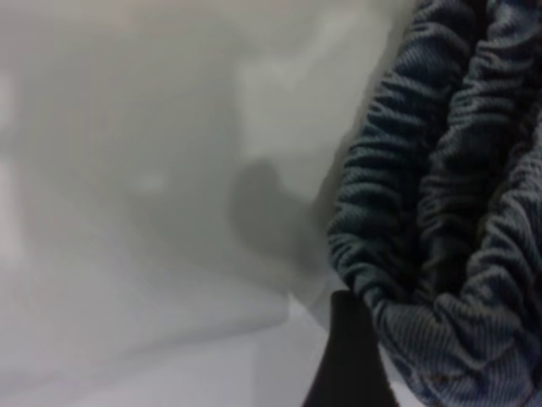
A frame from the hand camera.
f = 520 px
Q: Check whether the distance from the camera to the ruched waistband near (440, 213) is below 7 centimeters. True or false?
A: False
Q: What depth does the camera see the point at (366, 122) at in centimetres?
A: 15 centimeters
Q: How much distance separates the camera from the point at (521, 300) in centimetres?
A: 12 centimeters
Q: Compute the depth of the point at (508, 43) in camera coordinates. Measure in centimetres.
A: 14 centimeters
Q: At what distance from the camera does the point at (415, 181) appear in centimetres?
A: 15 centimeters
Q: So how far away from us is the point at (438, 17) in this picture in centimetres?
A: 14 centimeters
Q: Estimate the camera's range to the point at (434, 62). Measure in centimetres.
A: 15 centimeters
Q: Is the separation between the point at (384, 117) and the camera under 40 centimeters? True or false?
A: True
